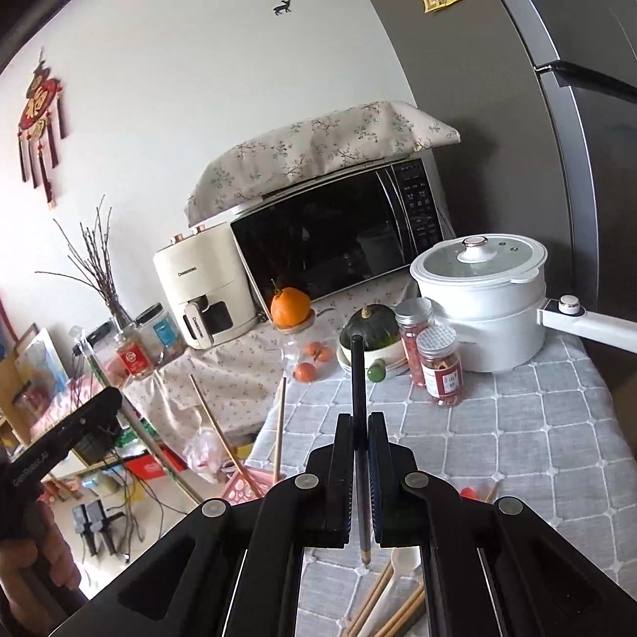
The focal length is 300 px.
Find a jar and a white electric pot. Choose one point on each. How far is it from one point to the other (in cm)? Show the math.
Jar: pixel (437, 343), depth ≈ 39.8 cm
White electric pot: pixel (483, 284), depth ≈ 37.0 cm
Gap in the image plane ≈ 9.7 cm
Depth gap = 39.8 − 37.0 = 2.8 cm
Total distance = √(gap in the image plane² + depth gap²) = √(9.7² + 2.8²) = 10.1 cm
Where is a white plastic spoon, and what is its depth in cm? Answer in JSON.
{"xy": [404, 558], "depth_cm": 27.0}
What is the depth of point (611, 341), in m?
0.313
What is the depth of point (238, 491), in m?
0.321
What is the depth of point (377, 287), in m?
0.719
